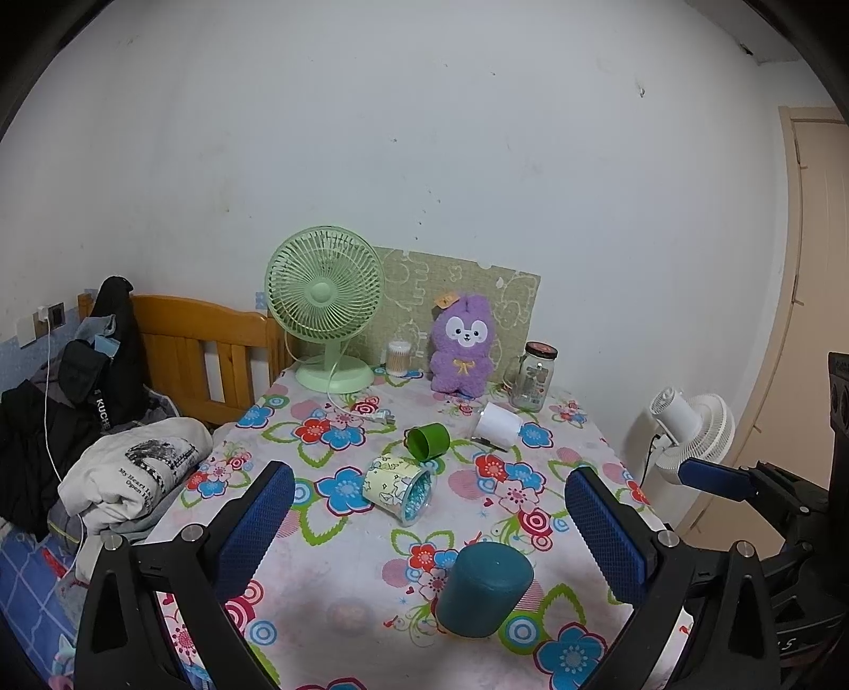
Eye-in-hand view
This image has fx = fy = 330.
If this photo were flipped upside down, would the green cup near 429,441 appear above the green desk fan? Yes
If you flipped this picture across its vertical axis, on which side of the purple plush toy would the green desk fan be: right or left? Right
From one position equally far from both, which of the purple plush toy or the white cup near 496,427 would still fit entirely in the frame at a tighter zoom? The white cup
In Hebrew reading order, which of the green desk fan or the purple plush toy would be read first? The purple plush toy
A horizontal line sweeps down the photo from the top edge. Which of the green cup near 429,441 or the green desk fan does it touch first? The green desk fan
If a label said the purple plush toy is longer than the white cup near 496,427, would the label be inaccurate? No
